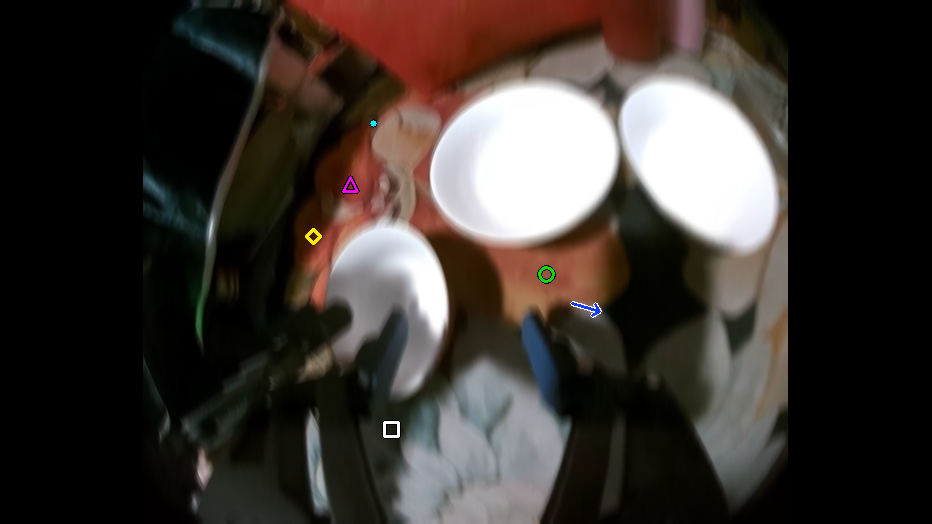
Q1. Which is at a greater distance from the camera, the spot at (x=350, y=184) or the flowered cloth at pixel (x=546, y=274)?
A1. the spot at (x=350, y=184)

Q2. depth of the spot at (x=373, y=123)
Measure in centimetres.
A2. 28.1 cm

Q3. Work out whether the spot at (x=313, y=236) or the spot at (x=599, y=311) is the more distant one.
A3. the spot at (x=313, y=236)

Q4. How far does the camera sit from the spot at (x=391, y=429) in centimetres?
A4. 17.2 cm

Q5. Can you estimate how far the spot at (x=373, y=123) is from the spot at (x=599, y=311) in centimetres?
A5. 32.7 cm

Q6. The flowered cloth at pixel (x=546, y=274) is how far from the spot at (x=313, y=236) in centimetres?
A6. 28.1 cm

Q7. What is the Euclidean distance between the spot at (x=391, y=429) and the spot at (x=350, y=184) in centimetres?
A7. 26.6 cm

